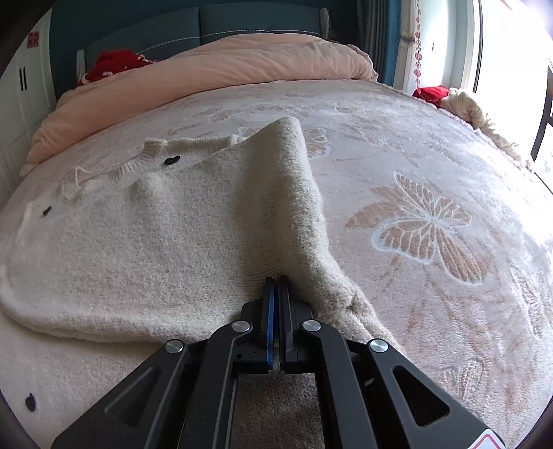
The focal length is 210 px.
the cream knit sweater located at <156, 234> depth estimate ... 15.6 centimeters
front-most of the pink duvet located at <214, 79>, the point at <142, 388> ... the point at <142, 388>
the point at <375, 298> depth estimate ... 12.8 centimeters
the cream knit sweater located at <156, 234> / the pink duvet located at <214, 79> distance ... 73.4 centimeters
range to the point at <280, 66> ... 70.5 centimeters
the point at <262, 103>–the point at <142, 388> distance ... 53.0 centimeters
